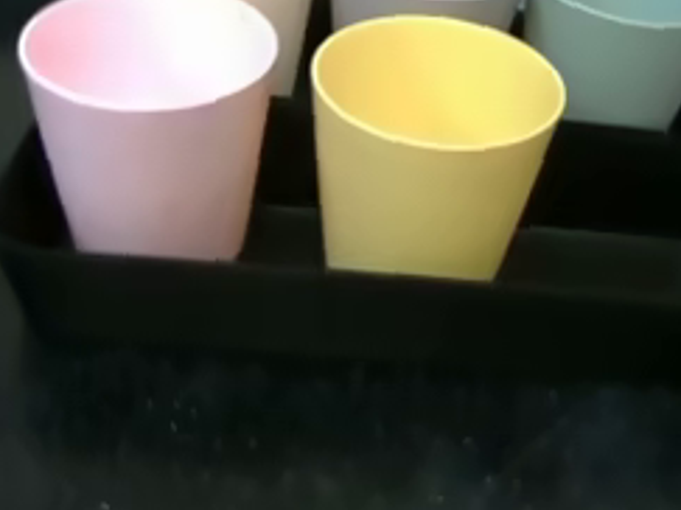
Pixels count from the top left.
Measure the width of the yellow cup at pixel column 435, row 88 from the image. Report lengths in centimeters. ~6.4 cm
